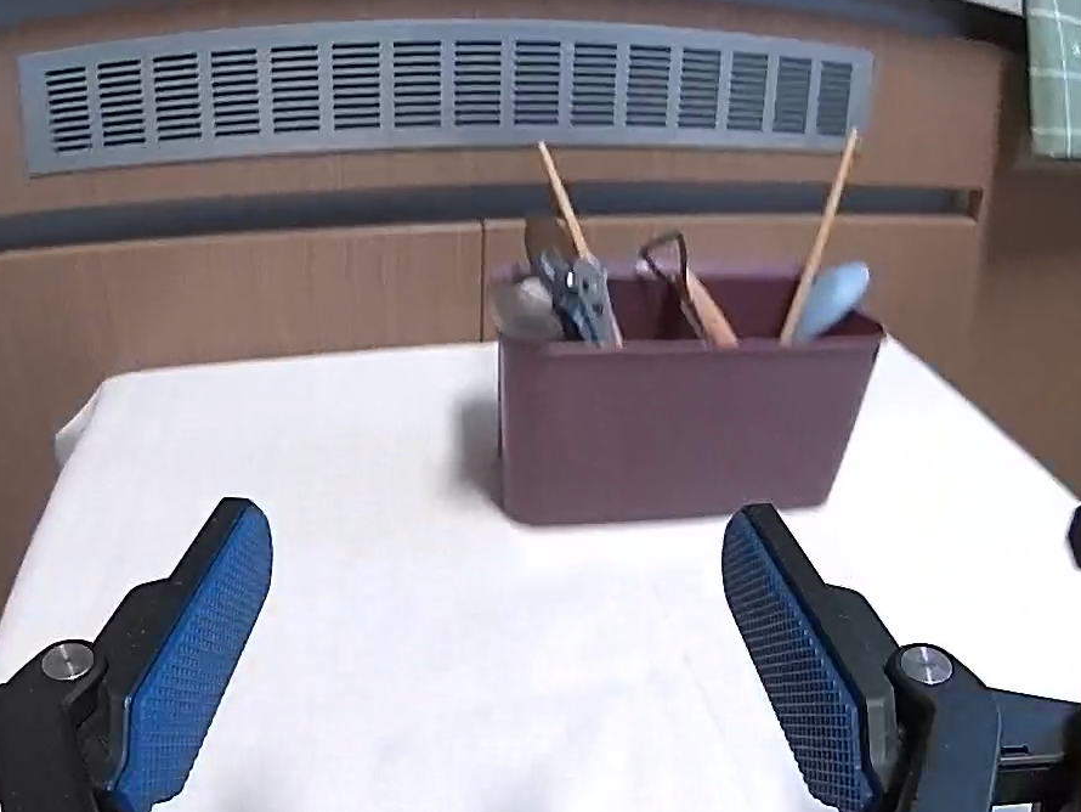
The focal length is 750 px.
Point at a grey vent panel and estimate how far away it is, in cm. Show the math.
Position in the image: (441, 88)
Endpoints: (444, 21), (448, 147)
Span in pixels = sqrt((448 - 444)^2 + (147 - 21)^2) = 126 px
True span ≈ 7.9 cm
Distance = focal length * true span / span in pixels = 750 * 7.9 / 126 = 47.0 cm
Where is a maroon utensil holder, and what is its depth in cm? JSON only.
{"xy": [678, 423], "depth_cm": 33.0}
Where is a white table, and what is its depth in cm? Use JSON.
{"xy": [441, 680], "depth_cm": 27.1}
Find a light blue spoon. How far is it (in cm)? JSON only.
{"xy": [832, 294], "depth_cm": 35.7}
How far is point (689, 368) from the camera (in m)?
0.317
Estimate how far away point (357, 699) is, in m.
0.261
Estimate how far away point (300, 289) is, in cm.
48.6
